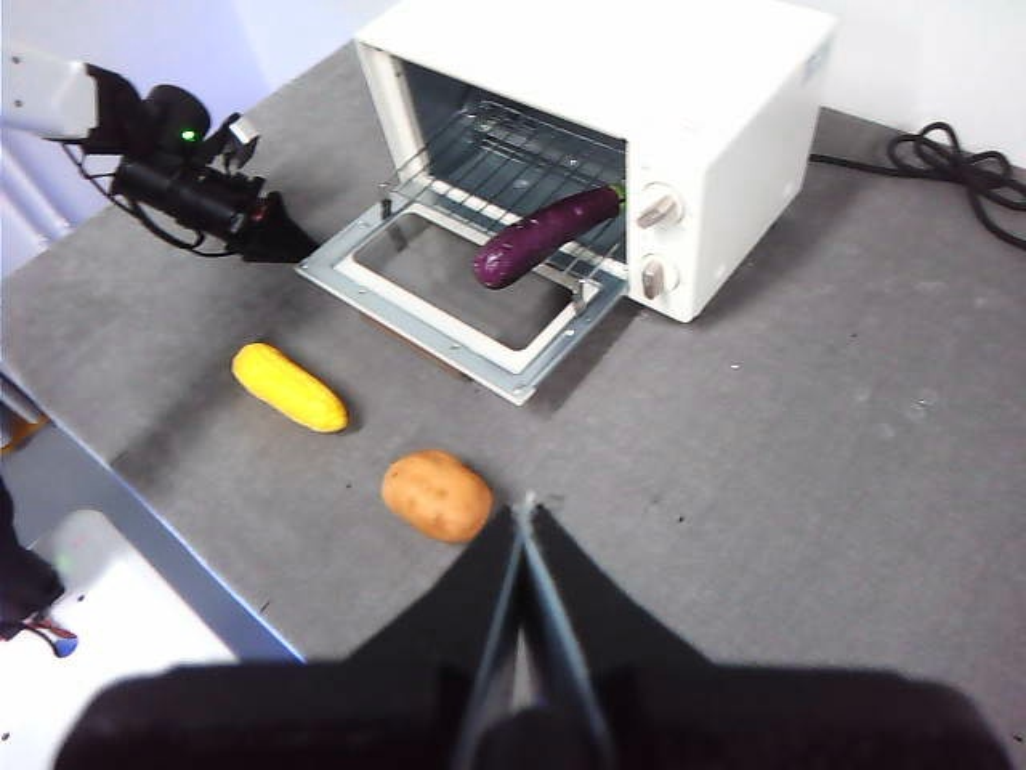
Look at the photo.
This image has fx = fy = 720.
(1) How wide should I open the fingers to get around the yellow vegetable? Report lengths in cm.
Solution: 4.4 cm
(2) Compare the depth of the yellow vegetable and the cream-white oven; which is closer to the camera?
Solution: The cream-white oven
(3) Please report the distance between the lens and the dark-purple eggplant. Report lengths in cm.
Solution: 60.2 cm
